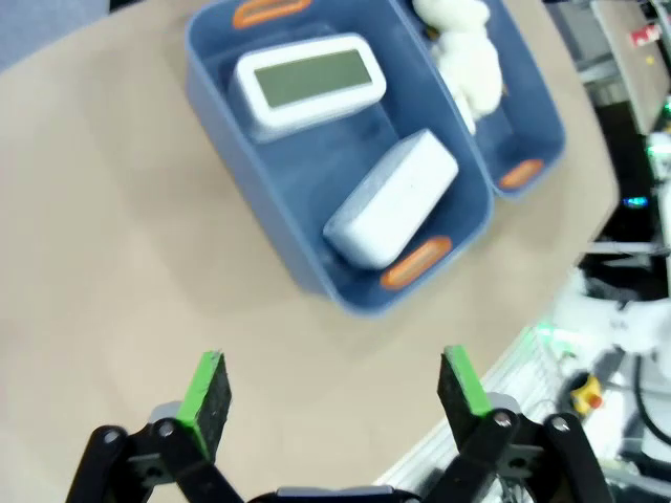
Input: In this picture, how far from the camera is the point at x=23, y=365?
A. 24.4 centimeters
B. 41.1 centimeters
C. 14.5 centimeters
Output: A. 24.4 centimeters
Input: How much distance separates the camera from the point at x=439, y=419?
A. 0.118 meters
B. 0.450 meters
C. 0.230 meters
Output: B. 0.450 meters
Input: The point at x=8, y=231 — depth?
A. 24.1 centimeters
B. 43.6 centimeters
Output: A. 24.1 centimeters
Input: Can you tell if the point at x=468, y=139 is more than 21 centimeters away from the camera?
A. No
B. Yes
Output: B. Yes
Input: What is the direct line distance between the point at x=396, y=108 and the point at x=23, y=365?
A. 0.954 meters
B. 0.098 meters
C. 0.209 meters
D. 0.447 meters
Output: D. 0.447 meters
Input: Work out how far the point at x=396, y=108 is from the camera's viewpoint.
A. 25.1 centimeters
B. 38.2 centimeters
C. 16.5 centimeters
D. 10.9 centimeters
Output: B. 38.2 centimeters
